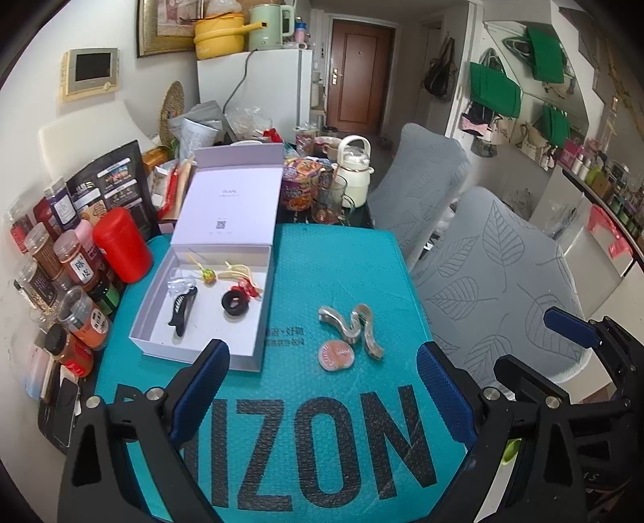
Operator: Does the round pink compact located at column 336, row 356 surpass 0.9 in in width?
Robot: Yep
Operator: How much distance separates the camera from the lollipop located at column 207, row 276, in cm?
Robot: The lollipop located at column 207, row 276 sits about 44.0 cm away.
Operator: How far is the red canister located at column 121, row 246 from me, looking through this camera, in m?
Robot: Looks like 0.380 m.
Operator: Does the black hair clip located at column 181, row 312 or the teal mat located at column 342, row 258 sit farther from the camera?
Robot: The farther one is the teal mat.
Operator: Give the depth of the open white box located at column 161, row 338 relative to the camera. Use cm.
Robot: It's about 36.4 cm away.
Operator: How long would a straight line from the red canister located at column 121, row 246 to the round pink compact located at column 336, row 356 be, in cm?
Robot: 46.8 cm or so.
